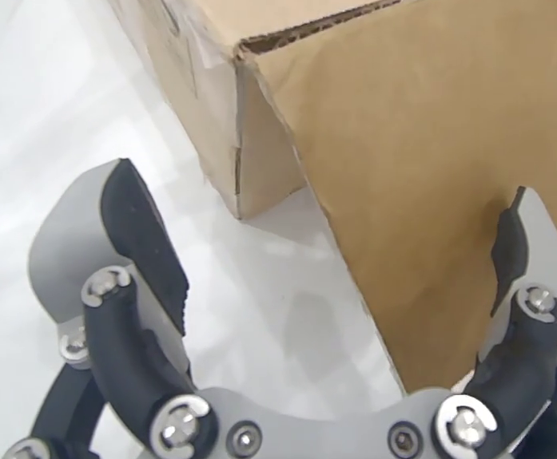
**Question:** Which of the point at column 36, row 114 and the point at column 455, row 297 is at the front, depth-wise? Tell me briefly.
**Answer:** Going with the point at column 455, row 297.

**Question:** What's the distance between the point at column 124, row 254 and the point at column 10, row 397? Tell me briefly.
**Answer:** It's about 7.0in.

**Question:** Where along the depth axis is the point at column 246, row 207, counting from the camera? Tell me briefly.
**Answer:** Approximately 8.7in.

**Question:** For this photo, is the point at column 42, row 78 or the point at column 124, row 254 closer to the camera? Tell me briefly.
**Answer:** Pretty sure it's the point at column 124, row 254.

